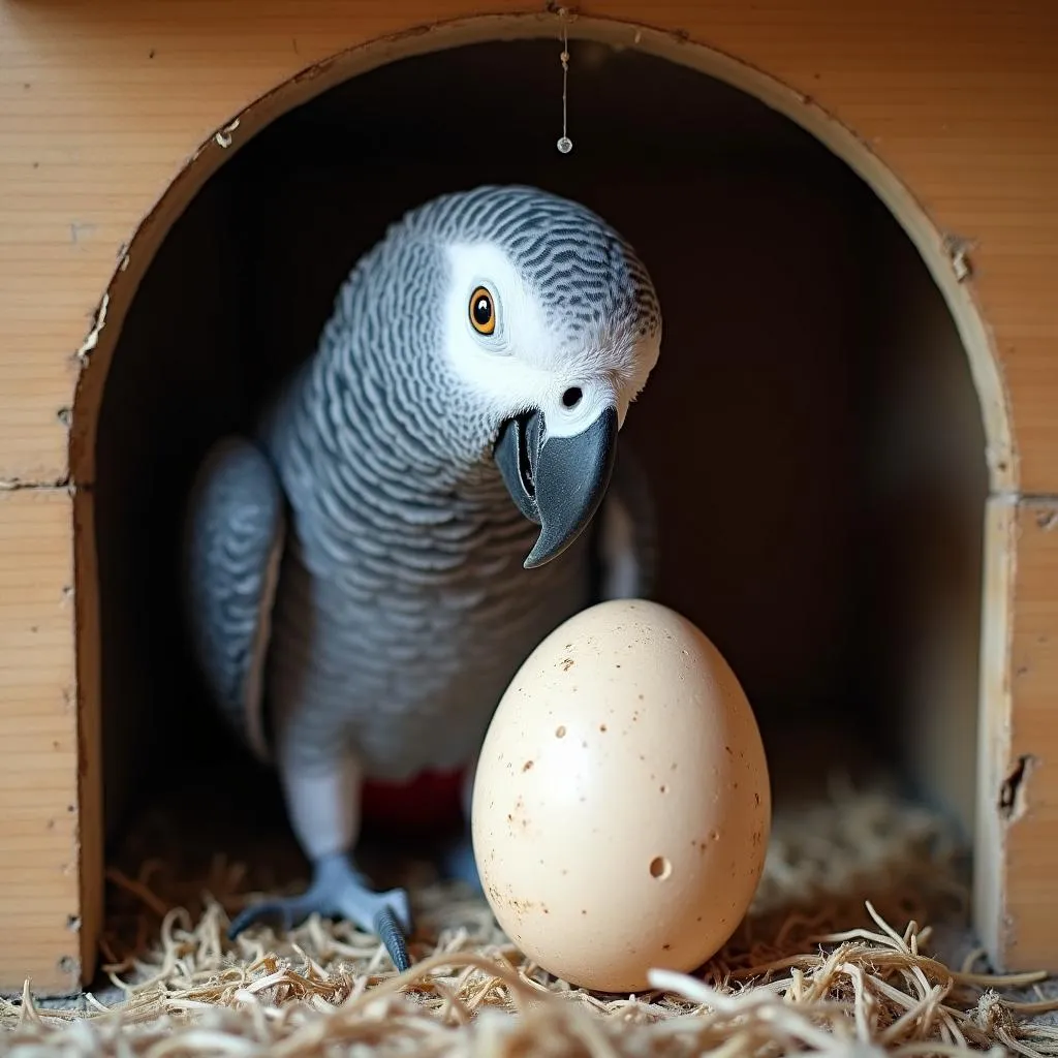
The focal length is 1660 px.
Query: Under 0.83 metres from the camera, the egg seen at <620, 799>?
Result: Yes.
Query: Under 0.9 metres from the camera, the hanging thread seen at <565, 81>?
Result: Yes.
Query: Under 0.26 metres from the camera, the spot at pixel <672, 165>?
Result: No.
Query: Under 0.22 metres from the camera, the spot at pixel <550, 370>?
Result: No.
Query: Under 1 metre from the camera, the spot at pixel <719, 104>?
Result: Yes.
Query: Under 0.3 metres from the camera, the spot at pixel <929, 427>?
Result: No.
